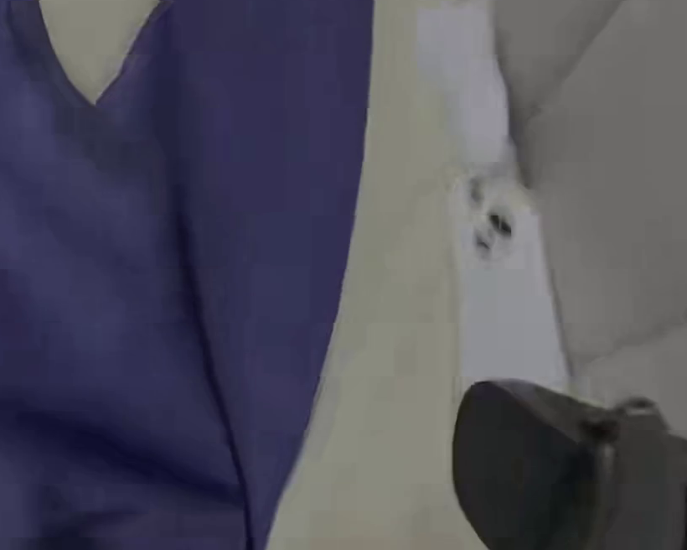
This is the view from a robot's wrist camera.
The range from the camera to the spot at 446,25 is 0.292 meters.
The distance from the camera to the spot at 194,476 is 0.184 meters.
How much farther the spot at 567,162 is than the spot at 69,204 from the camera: 0.070 meters.
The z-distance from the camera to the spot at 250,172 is 0.231 meters.
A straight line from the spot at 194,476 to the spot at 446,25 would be 0.300 meters long.
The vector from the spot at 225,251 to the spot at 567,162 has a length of 0.197 meters.
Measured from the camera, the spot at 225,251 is 0.217 meters away.
